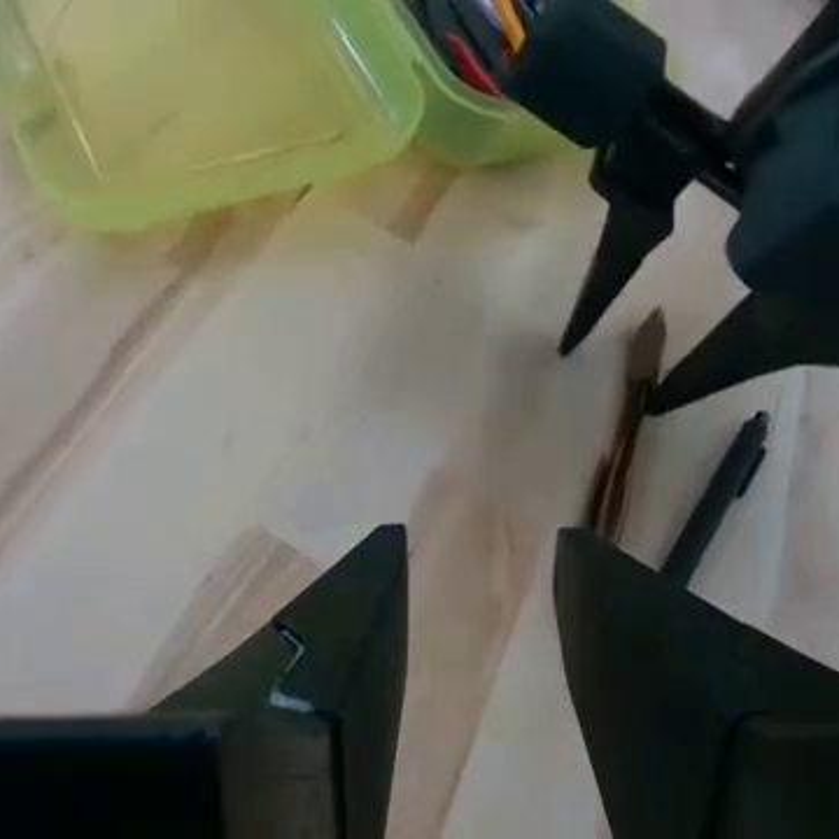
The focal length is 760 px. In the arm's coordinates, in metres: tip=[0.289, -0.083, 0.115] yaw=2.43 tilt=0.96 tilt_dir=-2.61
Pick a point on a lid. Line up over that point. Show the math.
Lid: at (187, 106)
Spot straight below the gripper: (276, 701)
Gap right in the picture ≈ -0.056 m
Gap up in the picture ≈ 0.206 m
Picture right, in the arm's axes = (cos(yaw), sin(yaw)) = (cos(2.43), sin(2.43)) = (-0.757, 0.653)
Picture up, in the arm's axes = (-sin(yaw), cos(yaw)) = (-0.653, -0.757)
Move = gap right × picture right + gap up × picture up = -0.056 × (-0.757, 0.653) + 0.206 × (-0.653, -0.757) = (-0.092, -0.193) m
Goal = tip + move = (0.289, -0.083) + (-0.092, -0.193) = (0.197, -0.276) m
Length of the move = √((-0.092)² + (-0.193)²) = 0.214 m
Lined up before moving (within 0.02 m)? 0.214 ≥ 0.02, so no
